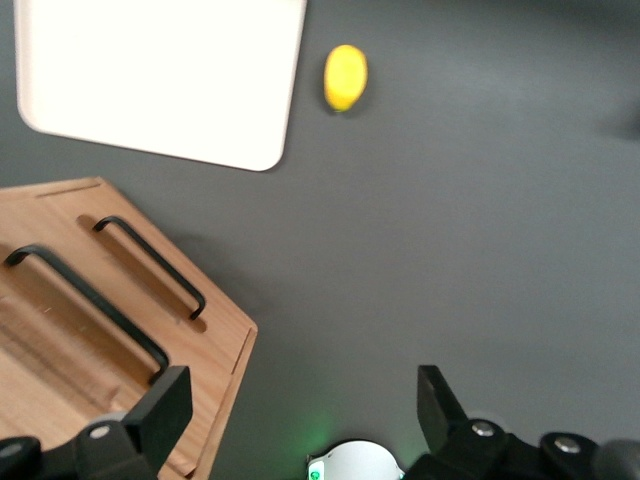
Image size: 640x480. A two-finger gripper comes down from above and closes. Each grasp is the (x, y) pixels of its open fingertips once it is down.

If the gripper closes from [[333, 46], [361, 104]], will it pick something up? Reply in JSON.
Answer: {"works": true}

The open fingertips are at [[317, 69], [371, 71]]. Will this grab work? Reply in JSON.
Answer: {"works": true}

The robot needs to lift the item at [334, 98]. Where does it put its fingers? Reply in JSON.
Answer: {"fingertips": [[318, 80], [369, 80]]}

